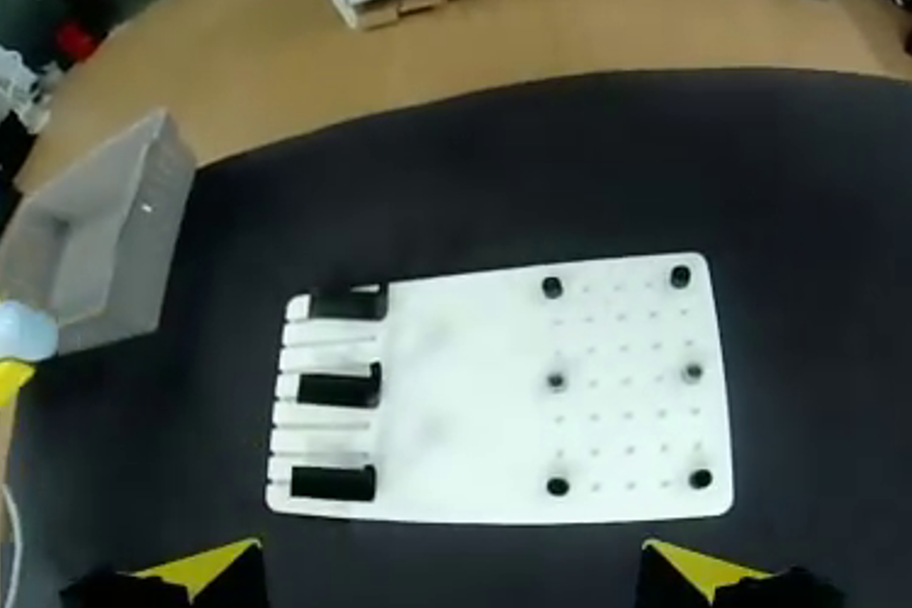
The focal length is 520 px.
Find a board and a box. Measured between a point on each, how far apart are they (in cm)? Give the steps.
Board: at (482, 409), depth ≈ 30.9 cm
Box: at (103, 227), depth ≈ 52.1 cm
Difference across the image ≈ 52.5 cm
Depth difference = 52.1 - 30.9 = 21.2 cm
Distance = √(difference across the image² + depth difference²) = √(52.5² + 21.2²) = 56.6 cm
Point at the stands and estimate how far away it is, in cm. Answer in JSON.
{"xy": [331, 387], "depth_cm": 31.8}
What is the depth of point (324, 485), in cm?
30.3
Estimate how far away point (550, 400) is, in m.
0.300
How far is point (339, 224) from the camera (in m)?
0.391
